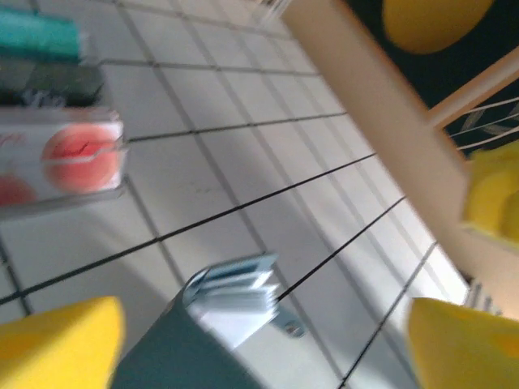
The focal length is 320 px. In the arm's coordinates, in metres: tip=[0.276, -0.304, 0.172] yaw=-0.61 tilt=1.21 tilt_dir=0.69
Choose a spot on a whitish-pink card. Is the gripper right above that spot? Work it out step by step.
Whitish-pink card: at (69, 162)
Going straight down, the gripper lands at: (107, 382)
Error right in the picture: about -0.071 m
Error up in the picture: about 0.122 m
Picture right, in the arm's axes = (cos(yaw), sin(yaw)) = (cos(-0.61), sin(-0.61)) = (0.820, -0.573)
Picture up, in the arm's axes = (-sin(yaw), cos(yaw)) = (0.573, 0.820)
Move = error right * picture right + error up * picture up = -0.071 * (0.820, -0.573) + 0.122 * (0.573, 0.820) = (0.012, 0.141) m
Goal = tip + move = (0.276, -0.304) + (0.012, 0.141) = (0.288, -0.163) m
Length of the move = sqrt(0.012^2 + 0.141^2) = 0.142 m
Lined up (within 0.02 m)? 0.142 >= 0.02, so no
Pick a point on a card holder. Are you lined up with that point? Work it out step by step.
Card holder: at (231, 296)
Going straight down, the gripper lands at: (107, 382)
Error right in the picture: about 0.033 m
Error up in the picture: about 0.035 m
Picture right, in the arm's axes = (cos(yaw), sin(yaw)) = (cos(-0.61), sin(-0.61)) = (0.820, -0.573)
Picture up, in the arm's axes = (-sin(yaw), cos(yaw)) = (0.573, 0.820)
Move = error right * picture right + error up * picture up = 0.033 * (0.820, -0.573) + 0.035 * (0.573, 0.820) = (0.047, 0.010) m
Goal = tip + move = (0.276, -0.304) + (0.047, 0.010) = (0.323, -0.294) m
Length of the move = sqrt(0.047^2 + 0.010^2) = 0.048 m
Lined up (within 0.02 m)? 0.048 >= 0.02, so no
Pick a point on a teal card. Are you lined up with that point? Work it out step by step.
Teal card: at (36, 36)
Going straight down, the gripper lands at: (107, 382)
Error right in the picture: about -0.121 m
Error up in the picture: about 0.192 m
Picture right, in the arm's axes = (cos(yaw), sin(yaw)) = (cos(-0.61), sin(-0.61)) = (0.820, -0.573)
Picture up, in the arm's axes = (-sin(yaw), cos(yaw)) = (0.573, 0.820)
Move = error right * picture right + error up * picture up = -0.121 * (0.820, -0.573) + 0.192 * (0.573, 0.820) = (0.011, 0.227) m
Goal = tip + move = (0.276, -0.304) + (0.011, 0.227) = (0.287, -0.077) m
Length of the move = sqrt(0.011^2 + 0.227^2) = 0.227 m
Lined up (within 0.02 m)? 0.227 >= 0.02, so no
